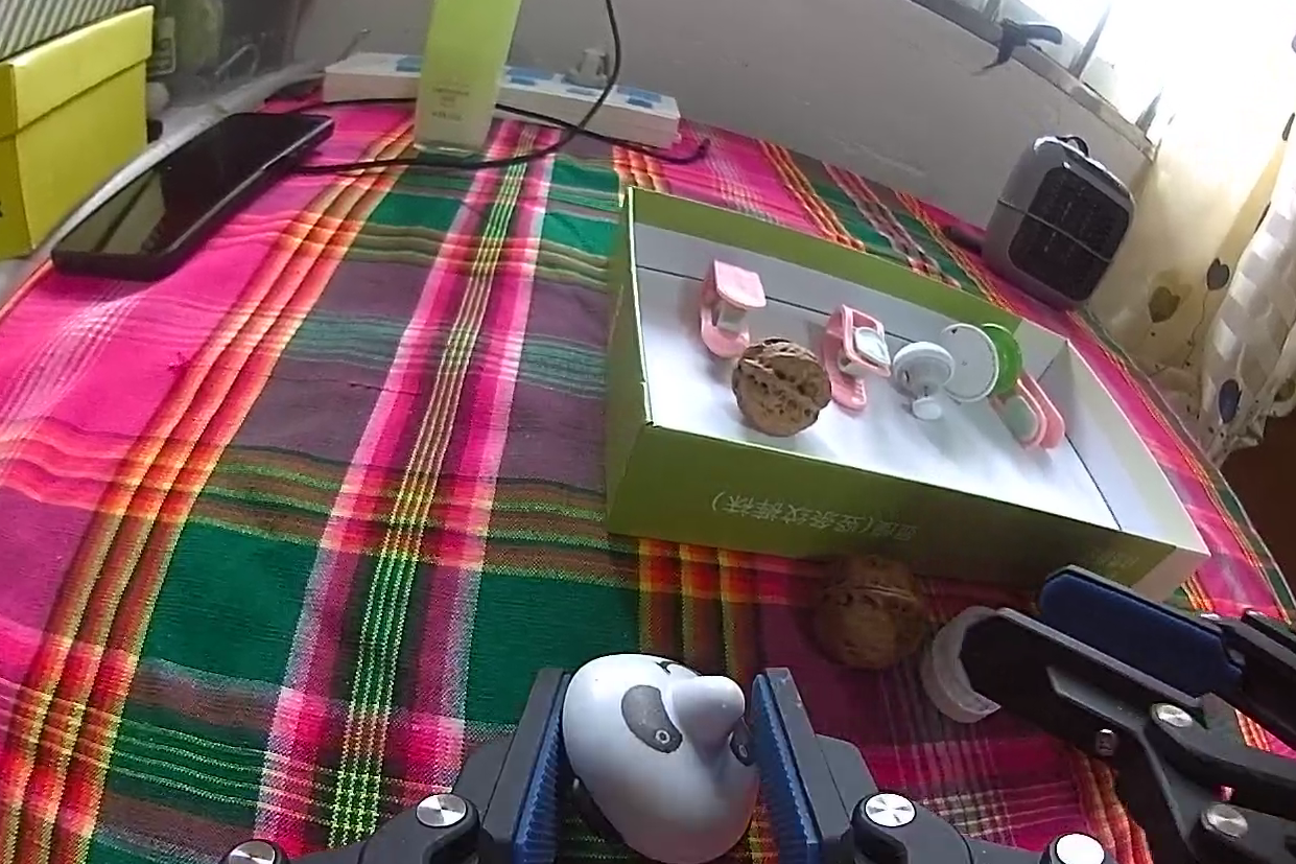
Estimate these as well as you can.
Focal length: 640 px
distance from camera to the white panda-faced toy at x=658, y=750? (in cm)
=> About 10.2 centimetres
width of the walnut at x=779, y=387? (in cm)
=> About 3.0 centimetres
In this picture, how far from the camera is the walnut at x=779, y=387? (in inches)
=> About 7.3 inches
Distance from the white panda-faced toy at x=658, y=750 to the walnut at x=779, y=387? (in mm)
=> About 119 millimetres
